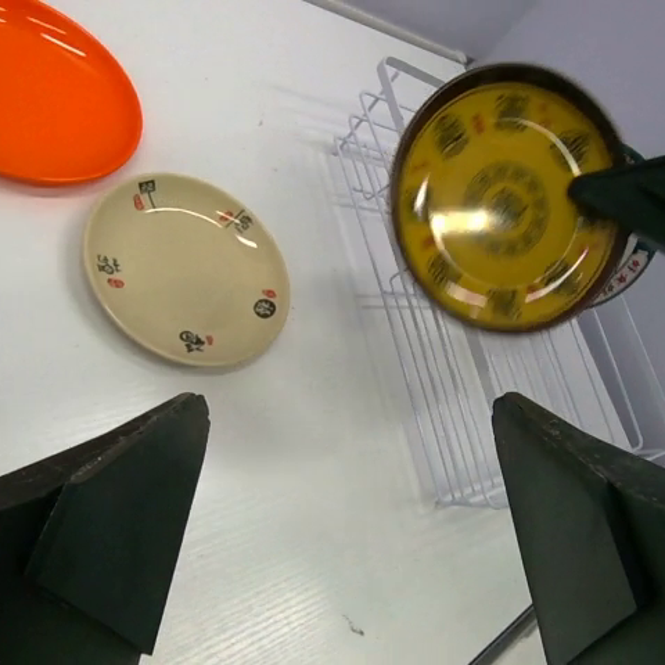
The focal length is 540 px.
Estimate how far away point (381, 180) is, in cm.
59.6
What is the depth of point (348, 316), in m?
0.48
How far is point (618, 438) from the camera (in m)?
0.74
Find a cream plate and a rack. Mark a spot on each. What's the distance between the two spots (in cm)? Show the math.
Cream plate: pixel (183, 266), depth ≈ 39.1 cm
Rack: pixel (586, 367), depth ≈ 75.2 cm
Gap in the image plane ≈ 44.5 cm
Depth gap = 75.2 − 39.1 = 36.1 cm
Total distance = √(gap in the image plane² + depth gap²) = √(44.5² + 36.1²) = 57.3 cm
